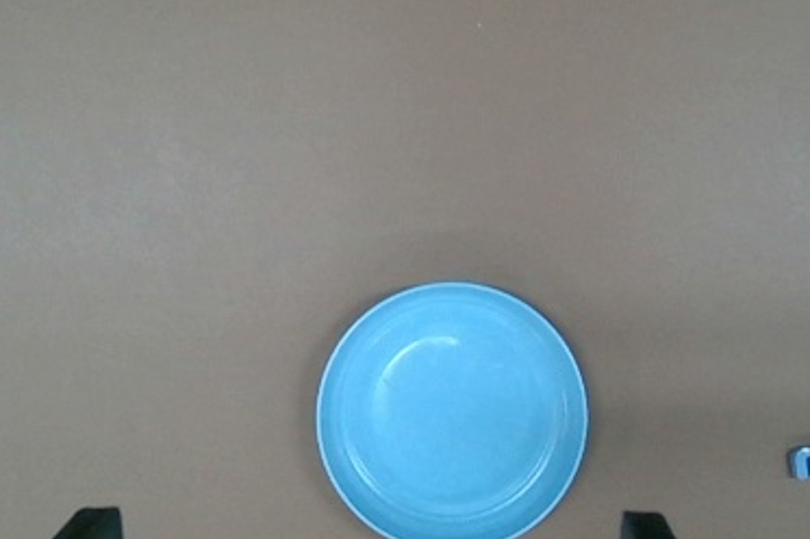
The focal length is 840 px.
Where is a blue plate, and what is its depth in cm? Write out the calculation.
Position in the image: (452, 394)
Endpoints: (318, 418), (587, 418)
Size in the image = 587 - 318 = 269 px
Physical size: about 19.9 cm
Distance = focal length * physical size / size in the image = 840 * 19.9 / 269 = 62.1 cm
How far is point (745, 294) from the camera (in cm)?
65.4
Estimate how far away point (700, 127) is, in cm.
65.6
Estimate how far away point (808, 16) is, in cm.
66.1
